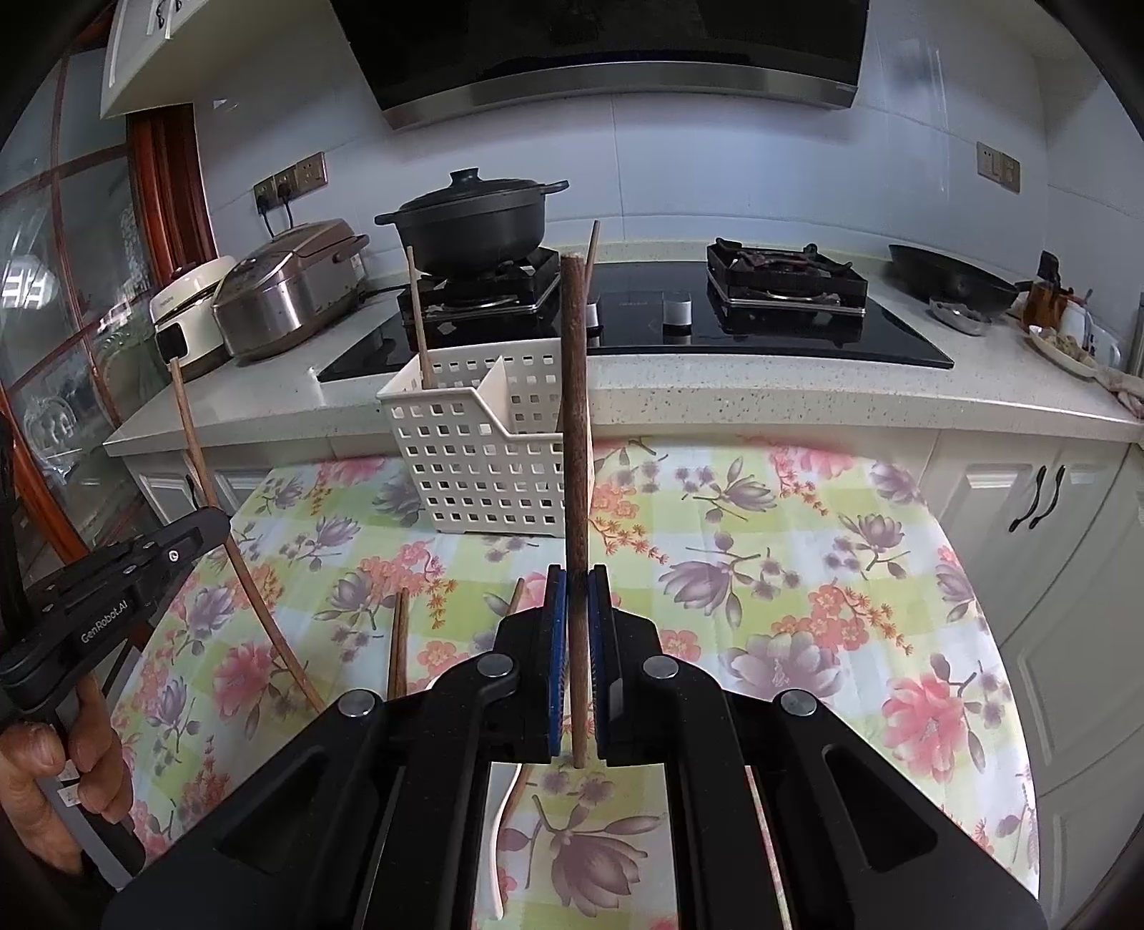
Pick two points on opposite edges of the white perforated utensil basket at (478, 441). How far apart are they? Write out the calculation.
Physical span ~ 16.1 cm
Opposite edges: (468, 346), (473, 532)
Span in the image = sqrt((473 - 468)**2 + (532 - 346)**2) = 186 px
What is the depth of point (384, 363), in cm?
48.9
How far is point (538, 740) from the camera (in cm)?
6.6
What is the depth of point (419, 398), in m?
0.30
